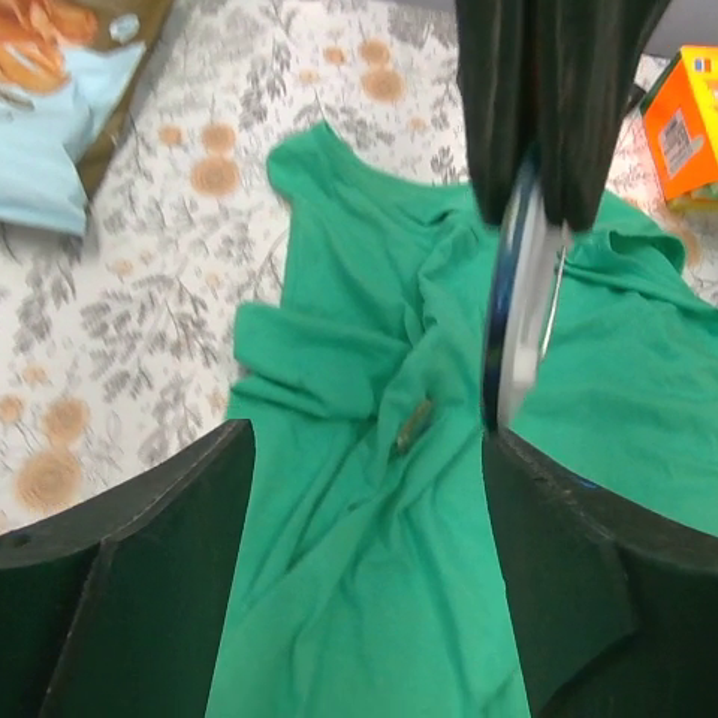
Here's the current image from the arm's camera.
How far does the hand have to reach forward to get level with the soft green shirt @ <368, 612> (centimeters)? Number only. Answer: 3.3
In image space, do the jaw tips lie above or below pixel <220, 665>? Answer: above
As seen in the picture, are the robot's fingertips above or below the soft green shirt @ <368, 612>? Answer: above
